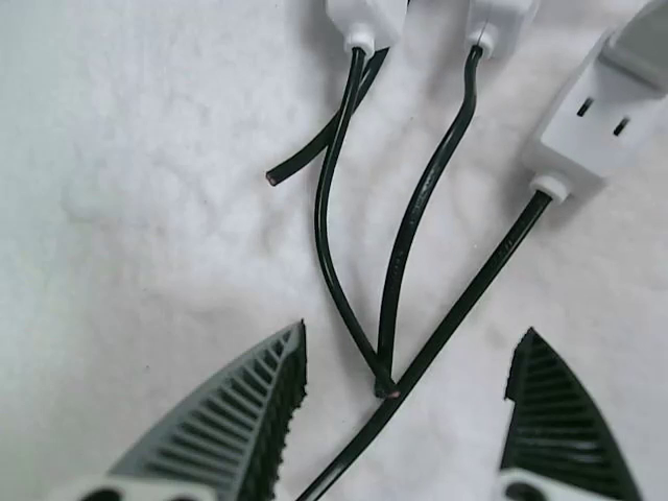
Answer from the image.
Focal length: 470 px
Quick one: depth of the point at (174, 73)? Use mm. Leave out the unit.
177
What's the camera's distance to the point at (528, 99)? Use mm. Leave out the unit.
154
Out of the point at (220, 60) and the point at (544, 125), which one is the farther away?
point at (220, 60)
please estimate depth for the point at (142, 143)
Use mm. Leave out the unit.
175
For this image, determine the depth of the point at (626, 271). Use mm. Leave out the unit.
144
From the camera, how far is the point at (509, 301)? Use mm. Leave out the unit.
148
Distance between the point at (509, 301) and the point at (174, 73) please
Use mm. Leave out the unit.
142
how far between the point at (626, 271) and the point at (528, 99)
Use mm. Leave out the unit.
61
